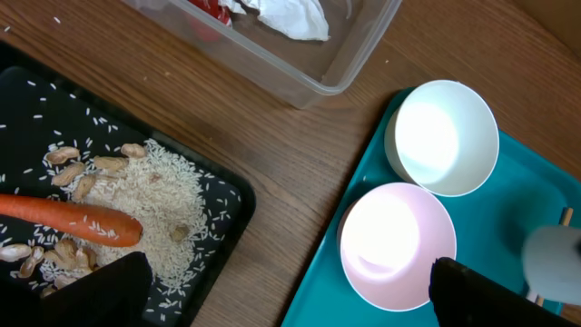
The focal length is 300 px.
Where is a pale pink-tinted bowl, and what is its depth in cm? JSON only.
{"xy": [392, 287], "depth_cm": 30.7}
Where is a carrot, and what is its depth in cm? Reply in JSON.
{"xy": [59, 214], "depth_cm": 25.1}
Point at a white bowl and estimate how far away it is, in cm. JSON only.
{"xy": [442, 128], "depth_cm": 34.6}
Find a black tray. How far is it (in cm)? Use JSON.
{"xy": [27, 134], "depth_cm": 26.6}
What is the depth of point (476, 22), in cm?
37.9
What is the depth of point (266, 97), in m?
0.316
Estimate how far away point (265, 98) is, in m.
0.315
